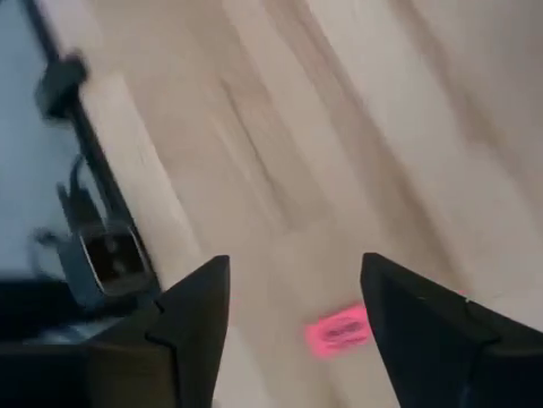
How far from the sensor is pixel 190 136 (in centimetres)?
25.5

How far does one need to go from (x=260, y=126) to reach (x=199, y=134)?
4.6cm

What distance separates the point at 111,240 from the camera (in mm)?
245

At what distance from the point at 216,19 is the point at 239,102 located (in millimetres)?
60

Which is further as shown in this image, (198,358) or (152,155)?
(152,155)

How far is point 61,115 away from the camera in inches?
11.84

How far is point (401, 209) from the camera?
20.7 cm

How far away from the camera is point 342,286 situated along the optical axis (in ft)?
0.72

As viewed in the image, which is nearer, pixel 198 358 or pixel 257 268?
pixel 198 358

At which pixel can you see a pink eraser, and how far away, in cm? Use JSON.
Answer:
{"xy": [338, 332], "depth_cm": 21.7}

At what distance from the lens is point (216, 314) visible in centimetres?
8.5

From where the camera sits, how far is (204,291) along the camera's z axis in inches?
3.04

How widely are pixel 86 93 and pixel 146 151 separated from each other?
3.06 inches

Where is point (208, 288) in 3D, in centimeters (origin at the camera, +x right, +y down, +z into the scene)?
(-1.4, 1.8, 7.9)

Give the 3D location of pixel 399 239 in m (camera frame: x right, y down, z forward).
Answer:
(0.072, 0.020, 0.207)

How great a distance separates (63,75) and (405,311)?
0.31 m

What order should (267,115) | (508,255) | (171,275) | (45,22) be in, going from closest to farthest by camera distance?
1. (508,255)
2. (267,115)
3. (171,275)
4. (45,22)

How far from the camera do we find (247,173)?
240 millimetres
